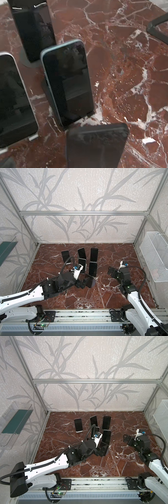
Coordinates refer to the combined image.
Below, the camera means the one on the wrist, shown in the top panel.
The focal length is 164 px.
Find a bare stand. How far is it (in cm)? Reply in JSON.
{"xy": [95, 145], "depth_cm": 19.0}
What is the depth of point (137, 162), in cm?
30.9
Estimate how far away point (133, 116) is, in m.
0.359
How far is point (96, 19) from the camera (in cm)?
53.3
